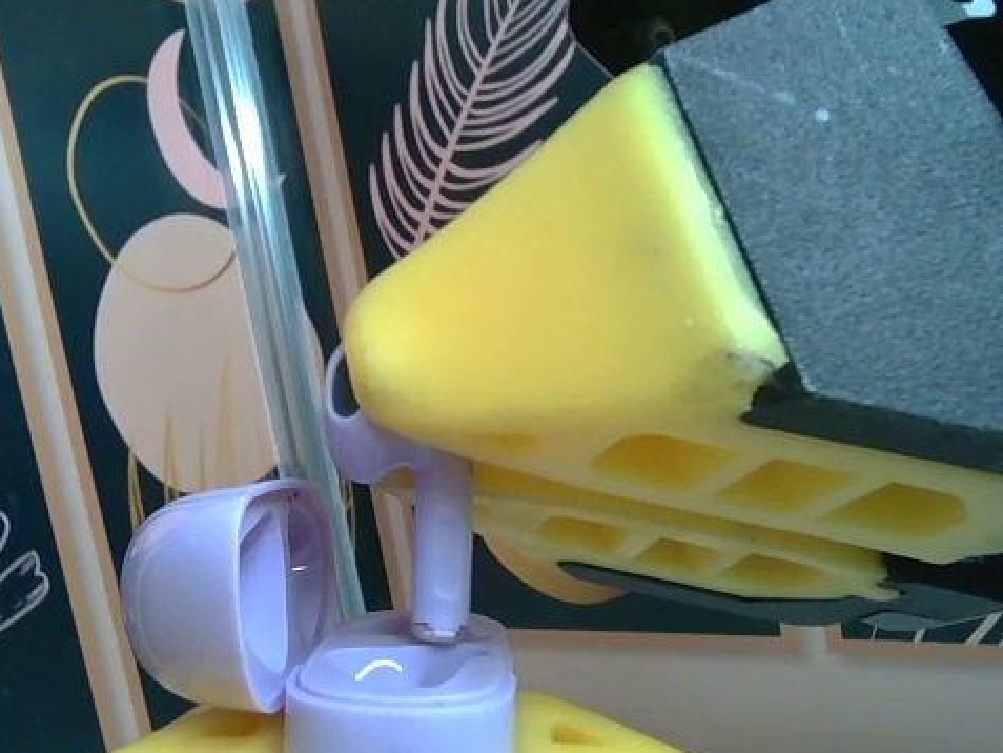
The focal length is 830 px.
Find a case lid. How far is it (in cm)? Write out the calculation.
Pixel: (226, 575)
Edges: (215, 493), (246, 710)
Size in the image = √((246 − 215)² + (710 − 493)²) = 219 px
Actual size ≈ 1.9 cm
Distance = focal length × actual size / size in the image = 830 × 1.9 / 219 = 7.2 cm
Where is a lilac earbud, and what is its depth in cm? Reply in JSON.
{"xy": [366, 451], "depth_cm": 8.6}
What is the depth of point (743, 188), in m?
0.069
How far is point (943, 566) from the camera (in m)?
0.097
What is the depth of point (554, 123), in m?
0.642
